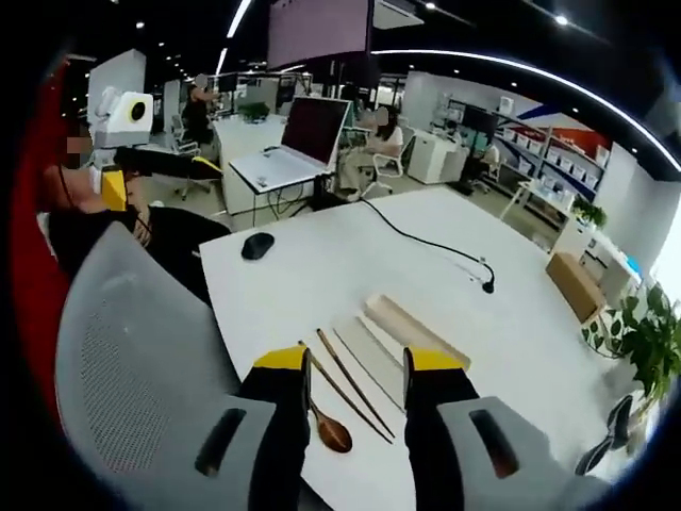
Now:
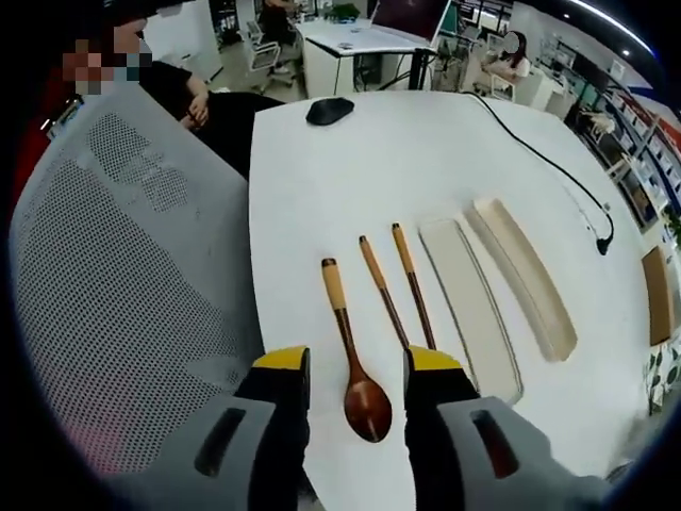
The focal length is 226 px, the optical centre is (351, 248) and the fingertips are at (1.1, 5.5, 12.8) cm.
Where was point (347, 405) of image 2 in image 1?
[319, 431]
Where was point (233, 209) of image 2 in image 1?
[206, 329]
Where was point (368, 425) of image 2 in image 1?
[338, 442]
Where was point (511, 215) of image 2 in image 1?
[395, 301]
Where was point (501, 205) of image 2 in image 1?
[386, 297]
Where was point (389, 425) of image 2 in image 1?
[351, 441]
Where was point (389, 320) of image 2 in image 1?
[331, 386]
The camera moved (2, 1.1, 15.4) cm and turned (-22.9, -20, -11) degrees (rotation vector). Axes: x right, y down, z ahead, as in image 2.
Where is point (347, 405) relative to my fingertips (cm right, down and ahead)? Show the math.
Match in image 1: (319, 431)
Lens distortion: too large to triangulate
Estimated depth ≈ 15.7 cm
Right of the camera ≈ -0.4 cm
Down from the camera ≈ 13.2 cm
Offset = (right, down, depth) - fingertips = (-0.4, 13.2, 15.7) - (1.1, 5.5, 12.8) = (-1.5, 7.7, 2.9) cm
Between the fingers? no
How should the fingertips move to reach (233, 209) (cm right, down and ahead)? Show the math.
Match in image 1: (206, 329)
Lens distortion: too large to triangulate
Estimated depth ≈ 26.9 cm
Right of the camera ≈ -15.8 cm
Down from the camera ≈ -5.3 cm
Offset = (right, down, depth) - fingertips = (-15.8, -5.3, 26.9) - (1.1, 5.5, 12.8) = (-16.9, -10.8, 14.1) cm
Between the fingers? no
